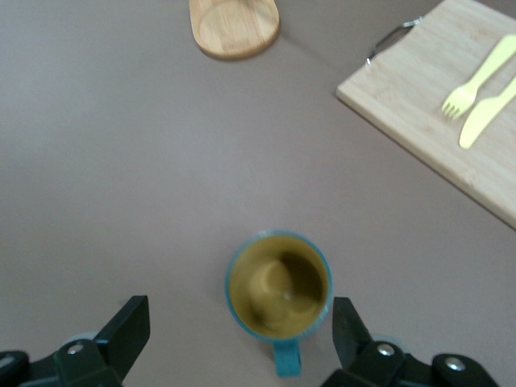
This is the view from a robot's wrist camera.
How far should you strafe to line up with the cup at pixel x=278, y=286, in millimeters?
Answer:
29 millimeters right.
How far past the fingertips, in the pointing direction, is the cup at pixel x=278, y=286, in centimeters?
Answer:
16.0 centimeters.
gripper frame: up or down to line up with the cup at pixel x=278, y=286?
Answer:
Down.
